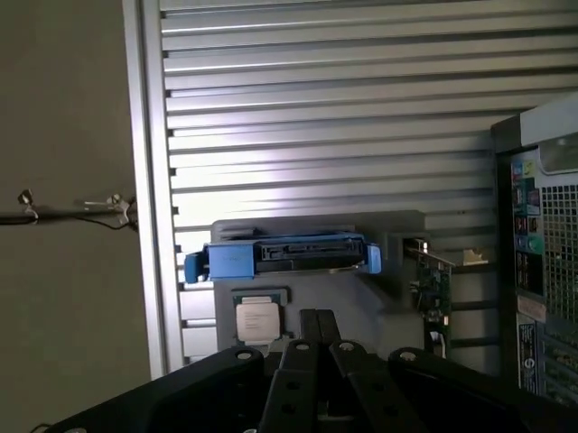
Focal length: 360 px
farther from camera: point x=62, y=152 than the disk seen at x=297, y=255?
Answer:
yes
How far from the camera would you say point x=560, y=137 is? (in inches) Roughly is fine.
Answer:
11 in or so.
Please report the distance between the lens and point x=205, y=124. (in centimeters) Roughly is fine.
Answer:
About 36 cm.
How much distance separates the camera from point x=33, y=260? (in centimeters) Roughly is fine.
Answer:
It's about 122 cm away.
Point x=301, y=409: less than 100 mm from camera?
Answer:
yes
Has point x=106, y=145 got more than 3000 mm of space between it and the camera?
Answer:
no
